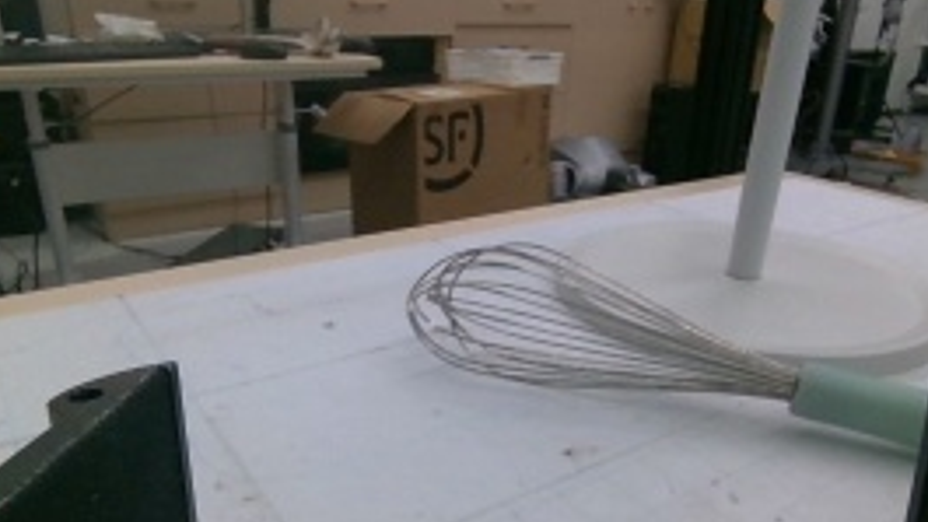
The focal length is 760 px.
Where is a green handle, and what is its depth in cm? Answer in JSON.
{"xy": [866, 404], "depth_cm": 28.3}
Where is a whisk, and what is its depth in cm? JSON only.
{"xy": [516, 313], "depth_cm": 40.8}
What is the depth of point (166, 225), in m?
2.595
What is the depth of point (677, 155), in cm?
326.3
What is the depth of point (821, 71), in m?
3.506
